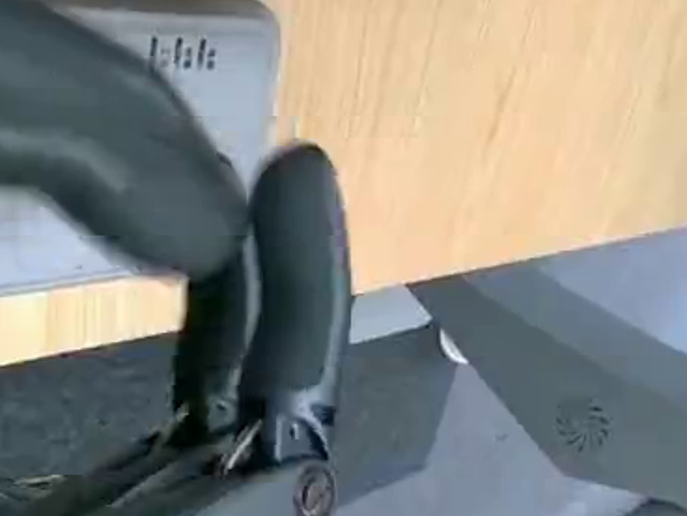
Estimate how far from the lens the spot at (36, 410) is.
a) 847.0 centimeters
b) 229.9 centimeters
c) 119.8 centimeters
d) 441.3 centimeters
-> c) 119.8 centimeters
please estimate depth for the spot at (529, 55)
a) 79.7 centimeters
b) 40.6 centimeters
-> b) 40.6 centimeters
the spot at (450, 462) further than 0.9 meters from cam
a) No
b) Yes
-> b) Yes
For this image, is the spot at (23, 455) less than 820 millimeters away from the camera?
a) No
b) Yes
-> a) No
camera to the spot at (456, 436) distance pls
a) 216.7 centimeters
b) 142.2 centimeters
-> a) 216.7 centimeters
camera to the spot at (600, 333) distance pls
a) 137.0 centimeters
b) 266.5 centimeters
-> a) 137.0 centimeters
